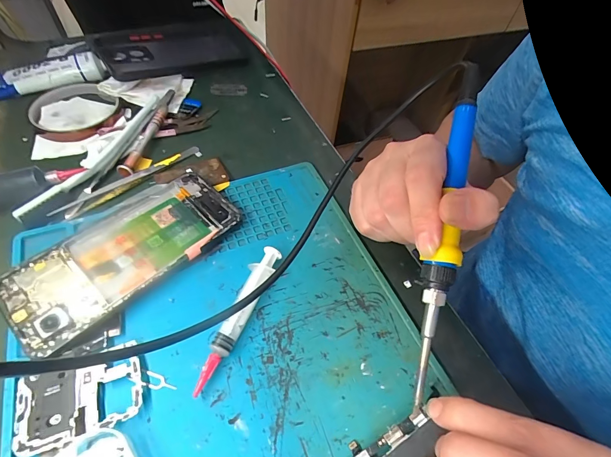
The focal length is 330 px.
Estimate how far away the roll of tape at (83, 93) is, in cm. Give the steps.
Endpoints: (28, 117), (119, 99)
True size ~ 9.8 cm
Size in pixels = sqrt((119 - 28)**2 + (117 - 99)**2) = 93 px
Depth = focal length * true size / size in pixels = 330 * 9.8 / 93 = 34.8 cm
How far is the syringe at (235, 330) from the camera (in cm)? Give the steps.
Endpoints: (273, 247), (193, 396)
True size ~ 11.6 cm
Size in pixels = sqrt((273 - 193)**2 + (396 - 247)**2) = 169 px
Depth = focal length * true size / size in pixels = 330 * 11.6 / 169 = 22.7 cm
